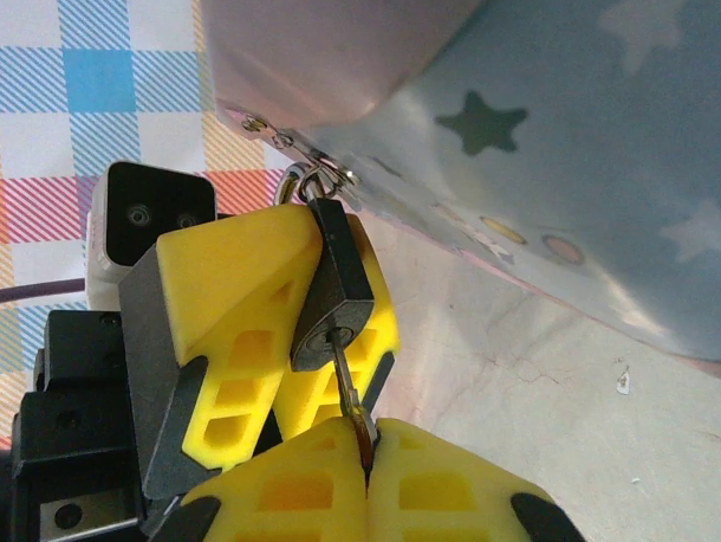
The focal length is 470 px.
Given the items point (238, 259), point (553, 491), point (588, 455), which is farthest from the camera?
point (553, 491)

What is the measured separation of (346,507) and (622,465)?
0.154 metres

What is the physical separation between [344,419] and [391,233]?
31.5 cm

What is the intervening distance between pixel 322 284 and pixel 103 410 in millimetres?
79

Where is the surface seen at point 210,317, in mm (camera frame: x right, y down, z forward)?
(-29, 9, 91)

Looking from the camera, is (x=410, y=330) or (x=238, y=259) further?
(x=410, y=330)

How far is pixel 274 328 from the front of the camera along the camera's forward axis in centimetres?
9.9

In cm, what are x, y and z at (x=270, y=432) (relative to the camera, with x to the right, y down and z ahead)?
(-2.7, 4.8, 13.7)

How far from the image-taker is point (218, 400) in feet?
0.330

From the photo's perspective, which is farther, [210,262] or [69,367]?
[69,367]

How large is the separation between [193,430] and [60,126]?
692 millimetres

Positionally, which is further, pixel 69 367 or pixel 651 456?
pixel 651 456

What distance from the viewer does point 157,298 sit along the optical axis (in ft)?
0.332

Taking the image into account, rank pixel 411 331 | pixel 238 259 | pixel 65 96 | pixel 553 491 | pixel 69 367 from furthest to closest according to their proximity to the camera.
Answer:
pixel 65 96
pixel 411 331
pixel 553 491
pixel 69 367
pixel 238 259

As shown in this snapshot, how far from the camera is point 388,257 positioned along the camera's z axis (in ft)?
1.344

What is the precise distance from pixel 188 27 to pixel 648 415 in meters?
0.738

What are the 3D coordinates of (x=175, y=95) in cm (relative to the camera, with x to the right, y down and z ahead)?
(-26.9, -25.5, 66.7)

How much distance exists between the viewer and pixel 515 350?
23.4 centimetres

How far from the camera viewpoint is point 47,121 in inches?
24.59

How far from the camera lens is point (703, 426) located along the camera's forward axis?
0.140m

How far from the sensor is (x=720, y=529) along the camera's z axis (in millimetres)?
139

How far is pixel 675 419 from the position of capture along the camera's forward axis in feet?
0.491

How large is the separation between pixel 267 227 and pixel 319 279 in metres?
0.016
